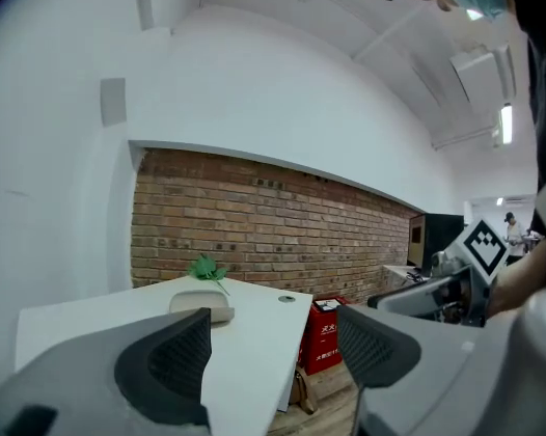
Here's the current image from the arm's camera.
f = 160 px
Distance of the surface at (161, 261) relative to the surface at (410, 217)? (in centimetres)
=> 257.7 centimetres
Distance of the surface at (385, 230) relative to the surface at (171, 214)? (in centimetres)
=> 183.8 centimetres
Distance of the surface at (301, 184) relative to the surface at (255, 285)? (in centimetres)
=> 74.2 centimetres
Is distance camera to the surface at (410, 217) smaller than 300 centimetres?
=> yes
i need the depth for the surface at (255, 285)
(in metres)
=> 0.684 metres
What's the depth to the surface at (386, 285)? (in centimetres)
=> 135.6 centimetres
